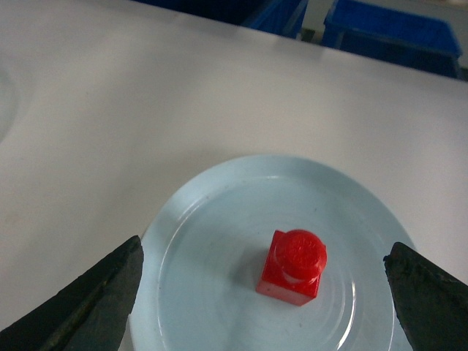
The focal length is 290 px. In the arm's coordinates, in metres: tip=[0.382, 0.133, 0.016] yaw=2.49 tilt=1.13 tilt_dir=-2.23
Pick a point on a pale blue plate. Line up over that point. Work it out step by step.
Pale blue plate: pixel (212, 241)
Spot straight below the gripper: (249, 309)
Error right in the picture ≈ -0.028 m
Error up in the picture ≈ 0.044 m
Picture right, in the arm's axes = (cos(yaw), sin(yaw)) = (cos(2.49), sin(2.49)) = (-0.795, 0.606)
Picture up, in the arm's axes = (-sin(yaw), cos(yaw)) = (-0.606, -0.795)
Move = error right × picture right + error up × picture up = -0.028 × (-0.795, 0.606) + 0.044 × (-0.606, -0.795) = (-0.004, -0.052) m
New position = tip + move = (0.382, 0.133) + (-0.004, -0.052) = (0.378, 0.081) m
Distance to move = √((-0.004)² + (-0.052)²) = 0.052 m
Lined up before the move (within 0.02 m)? 0.052 ≥ 0.02, so no
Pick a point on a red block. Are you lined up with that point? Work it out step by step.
Red block: pixel (294, 265)
Spot straight below the gripper: (249, 309)
Error right in the picture ≈ 0.020 m
Error up in the picture ≈ 0.012 m
Picture right, in the arm's axes = (cos(yaw), sin(yaw)) = (cos(2.49), sin(2.49)) = (-0.795, 0.606)
Picture up, in the arm's axes = (-sin(yaw), cos(yaw)) = (-0.606, -0.795)
Move = error right × picture right + error up × picture up = 0.020 × (-0.795, 0.606) + 0.012 × (-0.606, -0.795) = (-0.023, 0.003) m
New position = tip + move = (0.382, 0.133) + (-0.023, 0.003) = (0.359, 0.136) m
Distance to move = √((-0.023)² + 0.003²) = 0.023 m
Lined up (within 0.02 m)? 0.023 ≥ 0.02, so no
